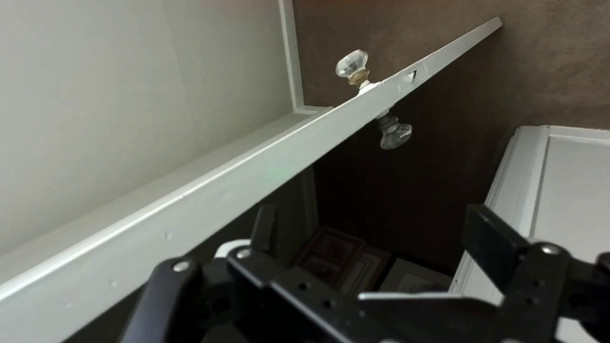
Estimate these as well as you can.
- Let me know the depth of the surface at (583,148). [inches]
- 42.7 in
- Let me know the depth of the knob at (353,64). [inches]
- 22.5 in
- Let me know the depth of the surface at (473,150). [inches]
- 54.8 in
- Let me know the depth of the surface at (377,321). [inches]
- 3.0 in
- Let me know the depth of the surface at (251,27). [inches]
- 53.2 in
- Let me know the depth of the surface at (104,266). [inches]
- 8.1 in
